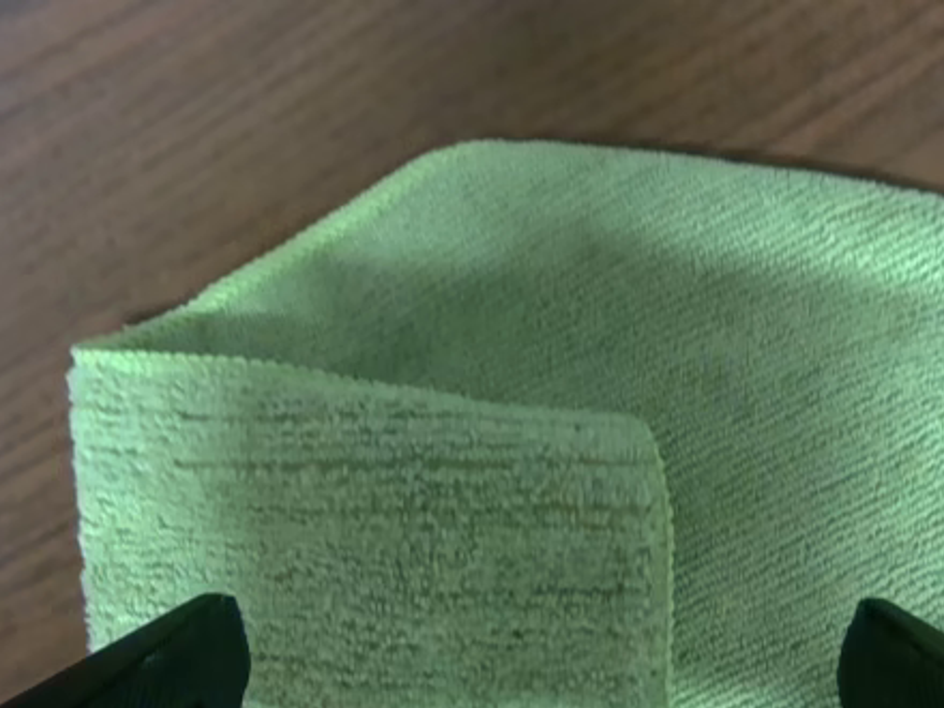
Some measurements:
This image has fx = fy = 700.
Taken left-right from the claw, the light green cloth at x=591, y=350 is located 1.1 cm to the right.
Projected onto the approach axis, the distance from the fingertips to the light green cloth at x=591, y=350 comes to 5.7 cm.
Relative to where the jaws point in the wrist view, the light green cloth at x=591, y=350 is 1.8 cm up.
